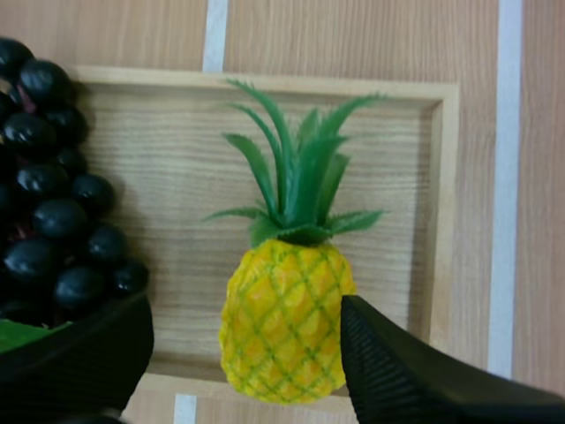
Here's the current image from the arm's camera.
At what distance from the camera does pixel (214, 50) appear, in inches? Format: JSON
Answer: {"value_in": 7.8}
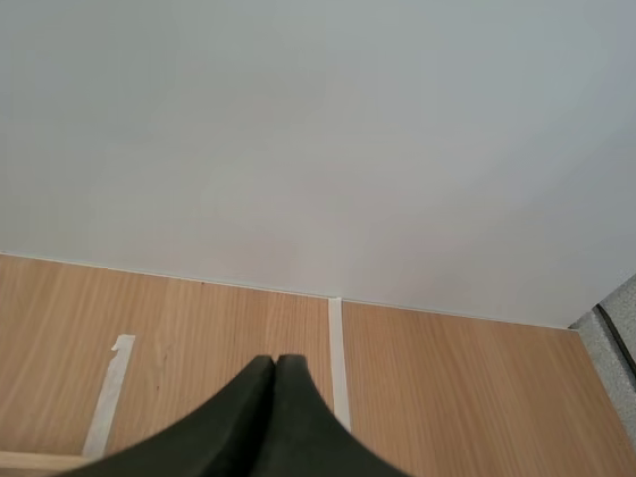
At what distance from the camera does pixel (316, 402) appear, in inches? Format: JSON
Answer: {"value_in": 3.4}
